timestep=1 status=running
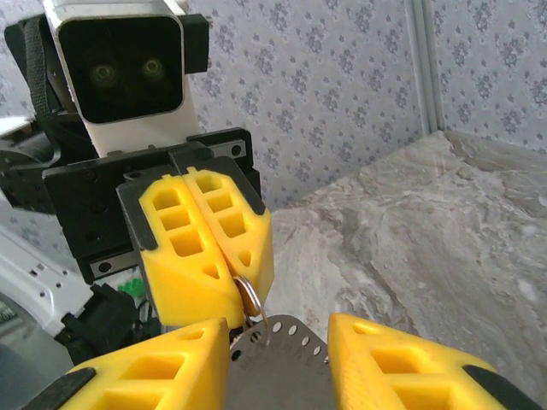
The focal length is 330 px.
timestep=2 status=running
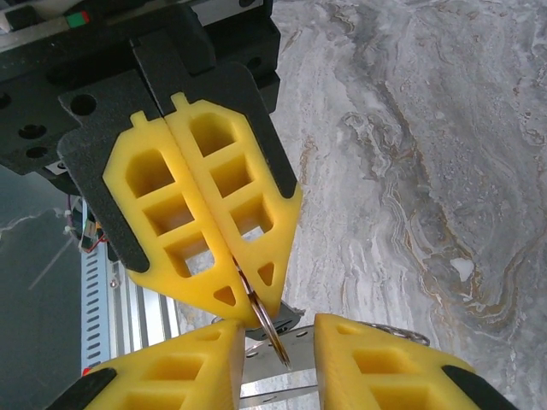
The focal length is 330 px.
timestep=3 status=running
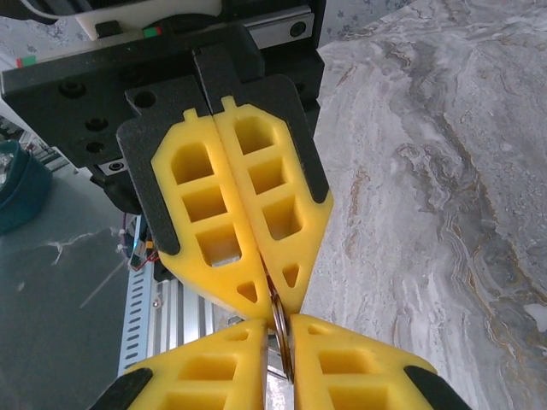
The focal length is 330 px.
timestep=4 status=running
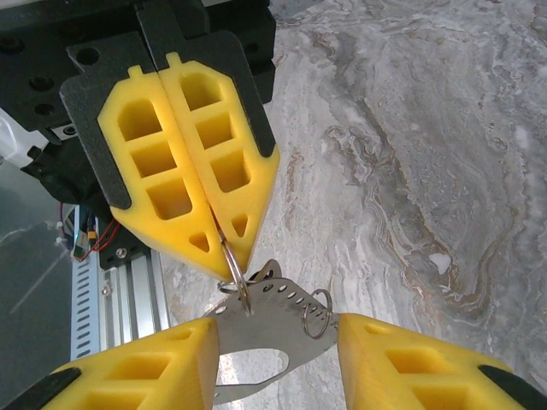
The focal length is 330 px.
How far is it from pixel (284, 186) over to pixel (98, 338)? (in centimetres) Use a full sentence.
The direct distance between pixel (284, 186) and pixel (98, 338) works out to 28.9 centimeters.

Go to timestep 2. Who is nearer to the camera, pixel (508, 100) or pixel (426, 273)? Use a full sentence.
Of pixel (508, 100) and pixel (426, 273), the one in front from the camera's view is pixel (426, 273).

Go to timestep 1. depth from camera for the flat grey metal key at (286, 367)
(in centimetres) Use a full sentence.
Looking through the camera, the flat grey metal key at (286, 367) is about 11.2 centimeters away.

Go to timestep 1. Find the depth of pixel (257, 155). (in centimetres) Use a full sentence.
Looking through the camera, pixel (257, 155) is about 74.3 centimeters away.

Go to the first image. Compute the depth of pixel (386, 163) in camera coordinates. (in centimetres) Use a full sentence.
The camera sees pixel (386, 163) at a depth of 75.0 centimeters.

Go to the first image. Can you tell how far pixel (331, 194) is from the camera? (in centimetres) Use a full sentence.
Looking through the camera, pixel (331, 194) is about 71.8 centimeters away.

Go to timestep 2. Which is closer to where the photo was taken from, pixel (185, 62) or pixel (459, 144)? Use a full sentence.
Comparing how far pixel (185, 62) and pixel (459, 144) are from the camera, the nearer is pixel (185, 62).

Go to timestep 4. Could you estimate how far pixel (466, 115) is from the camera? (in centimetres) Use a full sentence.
The camera sees pixel (466, 115) at a depth of 40.5 centimeters.

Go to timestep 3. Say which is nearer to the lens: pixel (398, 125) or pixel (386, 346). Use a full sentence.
Pixel (398, 125) and pixel (386, 346) differ in depth, and the closer of them is pixel (386, 346).

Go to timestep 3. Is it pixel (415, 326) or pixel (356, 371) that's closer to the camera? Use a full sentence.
Between pixel (415, 326) and pixel (356, 371), the one closer to the camera is pixel (356, 371).

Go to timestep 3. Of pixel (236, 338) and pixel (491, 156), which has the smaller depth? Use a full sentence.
Of the two, pixel (236, 338) and pixel (491, 156), the one nearest the camera is pixel (236, 338).

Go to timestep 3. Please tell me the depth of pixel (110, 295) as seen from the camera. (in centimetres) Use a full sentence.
The distance between the camera and pixel (110, 295) comes out to 46.0 centimeters.

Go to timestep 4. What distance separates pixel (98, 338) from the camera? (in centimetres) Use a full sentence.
Relative to the camera, pixel (98, 338) sits at a depth of 39.1 centimeters.

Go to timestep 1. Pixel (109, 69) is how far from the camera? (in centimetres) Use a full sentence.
In camera coordinates, pixel (109, 69) has a depth of 12.7 centimeters.

